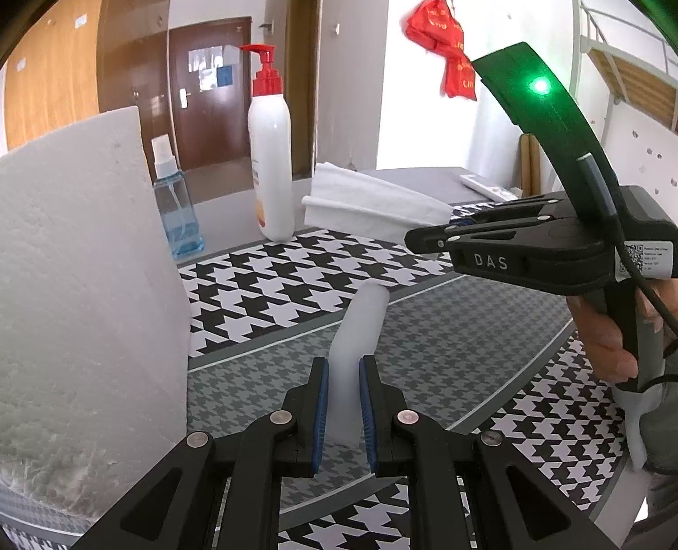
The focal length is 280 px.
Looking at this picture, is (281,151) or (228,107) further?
(228,107)

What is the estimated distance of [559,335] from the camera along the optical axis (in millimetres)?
183

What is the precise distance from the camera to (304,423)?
72mm

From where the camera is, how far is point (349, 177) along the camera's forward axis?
0.208 meters

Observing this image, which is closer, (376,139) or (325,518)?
(325,518)

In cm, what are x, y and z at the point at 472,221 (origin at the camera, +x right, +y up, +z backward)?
(9.0, 3.8, -16.8)

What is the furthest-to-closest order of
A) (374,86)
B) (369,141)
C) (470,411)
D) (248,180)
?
(248,180) > (369,141) > (374,86) > (470,411)

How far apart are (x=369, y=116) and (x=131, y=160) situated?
1.374 m

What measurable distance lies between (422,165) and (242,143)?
2.714 m

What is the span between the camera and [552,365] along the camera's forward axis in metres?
0.160

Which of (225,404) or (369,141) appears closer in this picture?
(225,404)

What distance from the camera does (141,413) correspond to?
8.2 cm

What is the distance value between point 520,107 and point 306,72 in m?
2.693

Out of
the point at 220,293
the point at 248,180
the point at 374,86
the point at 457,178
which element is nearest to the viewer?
the point at 220,293

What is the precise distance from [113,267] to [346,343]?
116mm

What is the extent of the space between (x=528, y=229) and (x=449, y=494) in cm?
10.2

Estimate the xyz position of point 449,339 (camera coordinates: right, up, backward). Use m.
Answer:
(0.080, -0.046, -0.184)

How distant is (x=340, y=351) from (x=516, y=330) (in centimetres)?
15.8

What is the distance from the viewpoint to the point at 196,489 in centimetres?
4.2

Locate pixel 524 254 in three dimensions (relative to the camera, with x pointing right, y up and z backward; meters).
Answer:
(0.069, 0.009, -0.085)

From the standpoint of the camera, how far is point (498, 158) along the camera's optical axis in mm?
1630

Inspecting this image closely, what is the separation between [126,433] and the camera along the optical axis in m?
0.066

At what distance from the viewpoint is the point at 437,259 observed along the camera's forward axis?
0.262m
